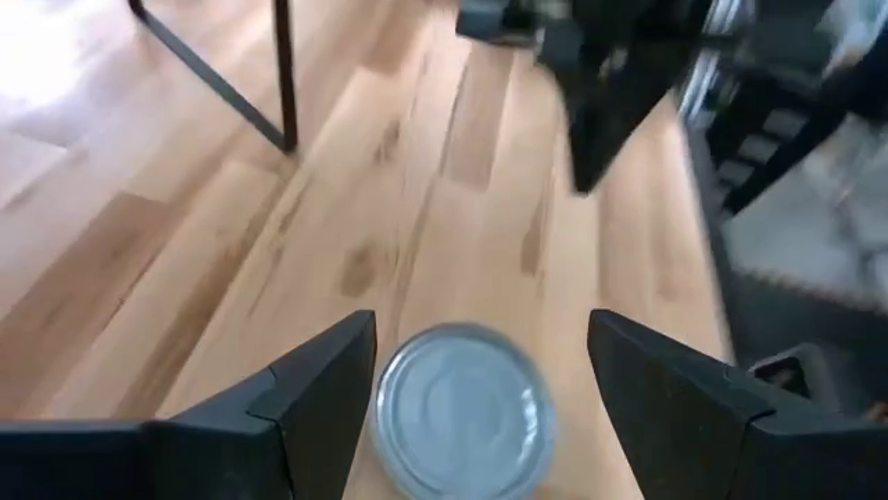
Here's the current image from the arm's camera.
Measured only along the gripper's pointing direction, how far away from the fingertips is the can @ (465, 409) in meters? Leave out the unit.
0.074
Operator here: in the gripper camera, should I jog up or down to aim at the can @ (465, 409)?
down
How far is the can @ (465, 409) displaced sideways from the gripper fingers in meters?
left: 0.002
